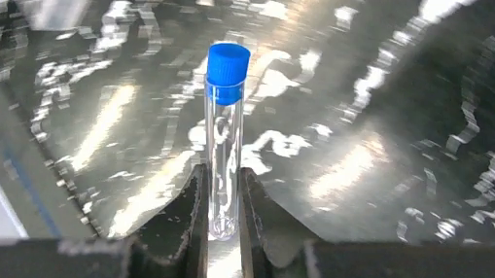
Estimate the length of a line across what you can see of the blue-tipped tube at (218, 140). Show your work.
Physical size ~ 1.3 cm
Edges: (206, 140), (241, 142)
Apparent size = sqrt((241 - 206)**2 + (142 - 140)**2) = 35 px
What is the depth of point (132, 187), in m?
0.353
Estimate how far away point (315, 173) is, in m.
0.250
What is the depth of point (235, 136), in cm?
13.5
